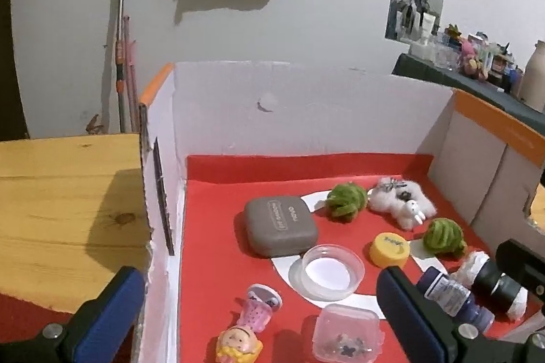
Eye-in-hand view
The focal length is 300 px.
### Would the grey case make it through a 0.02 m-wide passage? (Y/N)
N

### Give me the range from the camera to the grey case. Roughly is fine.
0.20 m

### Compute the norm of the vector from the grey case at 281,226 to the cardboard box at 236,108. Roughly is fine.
0.10 m

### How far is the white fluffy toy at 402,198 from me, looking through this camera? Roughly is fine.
0.25 m

